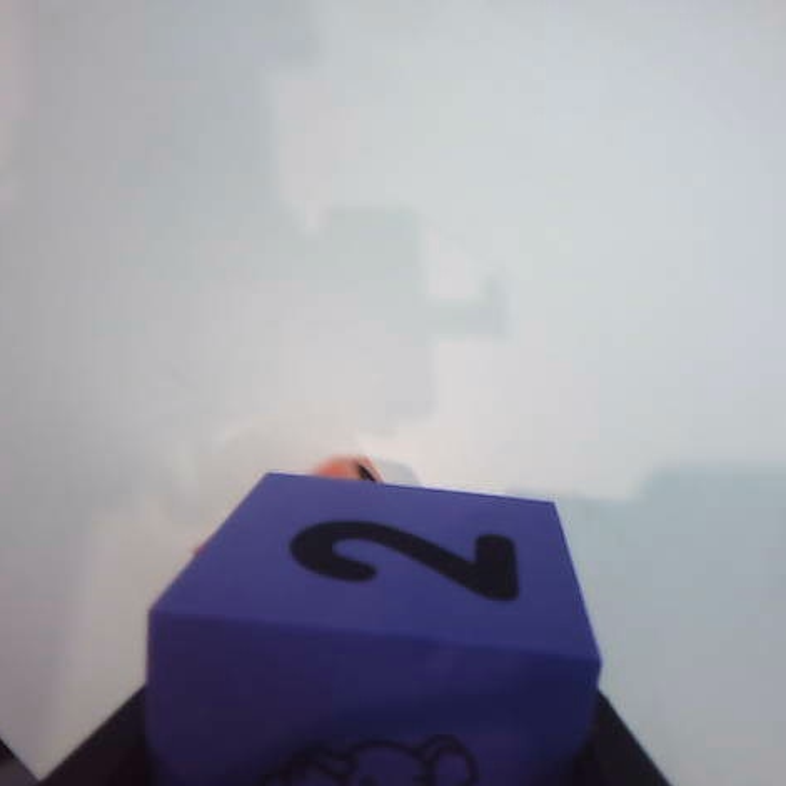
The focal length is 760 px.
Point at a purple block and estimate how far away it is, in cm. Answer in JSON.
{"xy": [366, 641], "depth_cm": 8.4}
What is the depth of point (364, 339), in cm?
26.4
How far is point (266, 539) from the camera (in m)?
0.104
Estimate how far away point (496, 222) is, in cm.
26.1
